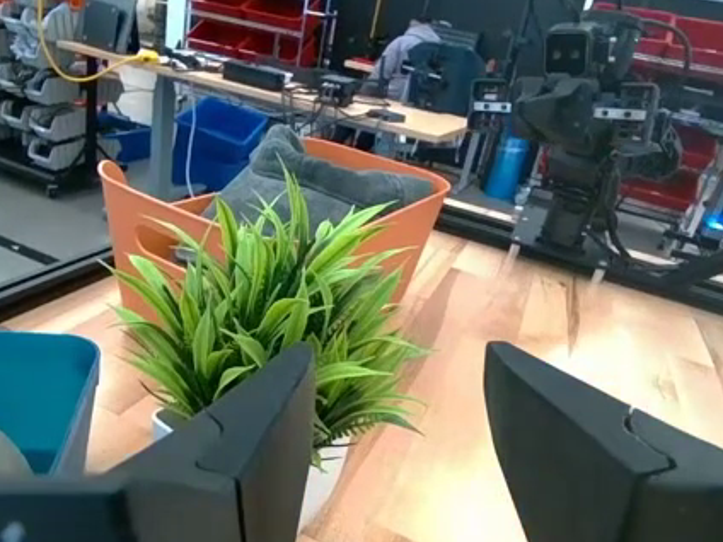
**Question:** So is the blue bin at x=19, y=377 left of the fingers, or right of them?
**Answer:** Left.

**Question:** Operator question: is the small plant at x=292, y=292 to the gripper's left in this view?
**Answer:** Yes.

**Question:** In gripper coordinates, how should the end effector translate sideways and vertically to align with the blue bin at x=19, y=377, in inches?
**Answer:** 7.2 in left, 3.6 in down.

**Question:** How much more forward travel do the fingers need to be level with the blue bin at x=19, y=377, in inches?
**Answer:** 5.9 in.

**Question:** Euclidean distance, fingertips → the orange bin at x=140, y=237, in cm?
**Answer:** 27.9 cm.

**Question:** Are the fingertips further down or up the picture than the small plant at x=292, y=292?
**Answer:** Down.

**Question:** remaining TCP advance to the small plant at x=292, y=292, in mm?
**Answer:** 97 mm.

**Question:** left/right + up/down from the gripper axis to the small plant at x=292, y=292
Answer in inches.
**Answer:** 1.3 in left, 0.9 in down.

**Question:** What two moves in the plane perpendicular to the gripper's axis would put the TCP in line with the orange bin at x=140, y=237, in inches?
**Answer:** 5.7 in left, 1.6 in down.

